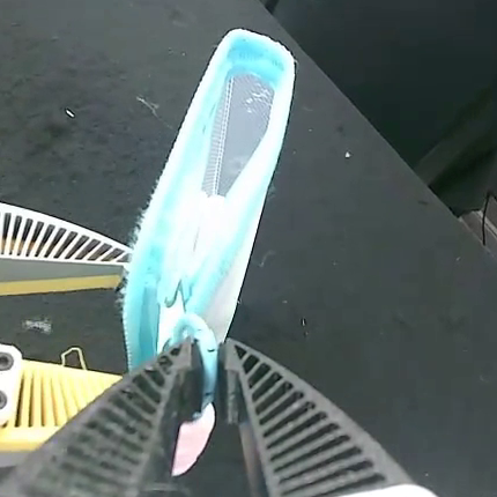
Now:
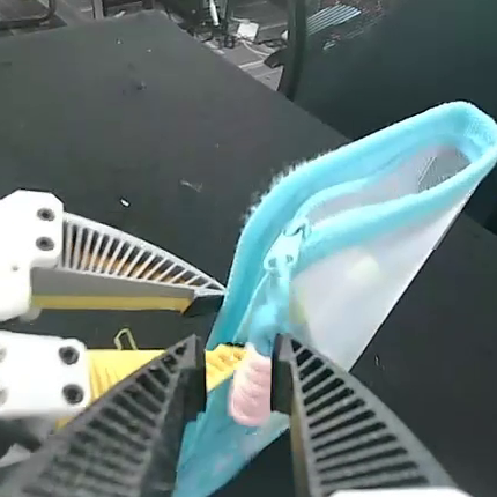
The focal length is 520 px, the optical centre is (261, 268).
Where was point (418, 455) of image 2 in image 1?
on the gripper
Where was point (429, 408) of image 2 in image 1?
[340, 375]
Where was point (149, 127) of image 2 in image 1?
[103, 23]
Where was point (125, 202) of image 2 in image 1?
[66, 113]
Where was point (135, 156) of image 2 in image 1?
[84, 57]
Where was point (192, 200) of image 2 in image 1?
[141, 121]
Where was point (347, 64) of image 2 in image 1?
out of view
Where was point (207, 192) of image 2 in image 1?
[159, 114]
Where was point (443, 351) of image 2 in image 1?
[365, 321]
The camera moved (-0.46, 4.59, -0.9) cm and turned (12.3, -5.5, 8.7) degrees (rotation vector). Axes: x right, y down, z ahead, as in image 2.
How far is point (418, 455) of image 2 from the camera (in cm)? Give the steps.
Same point in image 1: it moves with the camera, so can't triangulate
Depth by eye ≈ 9.3 cm
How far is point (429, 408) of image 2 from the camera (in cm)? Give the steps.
Same point in image 1: (340, 375)
Lens distortion: small
Corrected for the turn = (340, 375) rotated by (-12.3, 5.5, -8.7) degrees = (425, 483)
Parallax in y = 483 - 408 = 75 px
Pixels from centre = 483 - 268 = 215 px
Depth = (focal length * move down - pixels from centre * move ahead) / parallax = (520 * 4.59 - 215 * (-0.9)) / 75 = (2386.8 - (-193.5)) / 75 = 2580.3 / 75 = 34.4 cm
